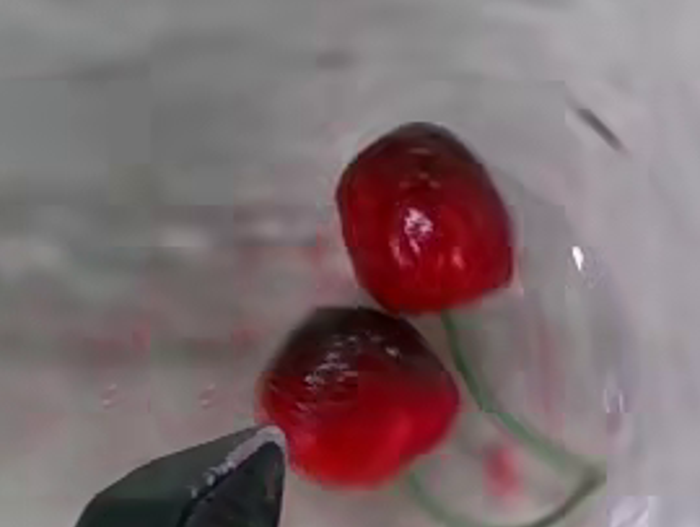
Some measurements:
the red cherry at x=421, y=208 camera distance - 15.2 centimetres
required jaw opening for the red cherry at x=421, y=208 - 2.5 centimetres
